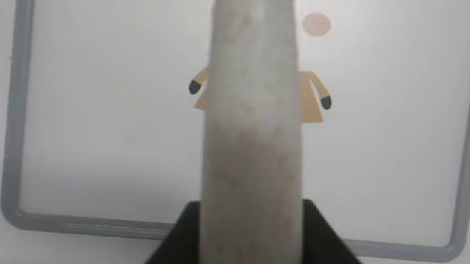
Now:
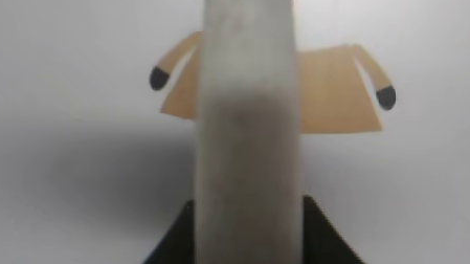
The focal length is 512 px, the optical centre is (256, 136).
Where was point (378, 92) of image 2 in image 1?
[321, 99]
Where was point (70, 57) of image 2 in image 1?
[137, 71]
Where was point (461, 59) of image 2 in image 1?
[367, 81]
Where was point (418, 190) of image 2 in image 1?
[343, 156]
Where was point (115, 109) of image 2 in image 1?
[164, 104]
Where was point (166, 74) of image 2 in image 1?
[199, 85]
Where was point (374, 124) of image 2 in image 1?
[318, 118]
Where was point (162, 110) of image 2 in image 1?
[196, 106]
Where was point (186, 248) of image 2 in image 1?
on the gripper
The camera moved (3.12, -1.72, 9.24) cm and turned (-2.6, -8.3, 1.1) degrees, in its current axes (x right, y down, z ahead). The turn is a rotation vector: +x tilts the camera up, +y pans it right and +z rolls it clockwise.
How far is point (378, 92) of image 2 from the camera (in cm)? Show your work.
Same point in image 1: (321, 99)
Lens distortion: small
Without the rotation = (321, 99) rotated by (2.6, 8.3, -1.1) degrees = (398, 72)
Shift in x = 398 - 378 = 20 px
Pixels from centre = 398 - 256 = 142 px
Depth = (focal length * move right - pixels from centre * move ahead) / shift = (512 * 3.12 - 142 * 9.24) / 20 = (1597.44 - 1312.08) / 20 = 285.36 / 20 = 14.3 cm
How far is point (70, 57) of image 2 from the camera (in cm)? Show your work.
Same point in image 1: (137, 71)
Lens distortion: small
Without the rotation = (137, 71) rotated by (2.6, 8.3, -1.1) degrees = (211, 51)
Shift in x = 211 - 70 = 141 px
Pixels from centre = 211 - 256 = -45 px
Depth = (focal length * move right - pixels from centre * move ahead) / shift = (512 * 3.12 - (-45) * 9.24) / 141 = (1597.44 - (-415.8)) / 141 = 2013.24 / 141 = 14.3 cm
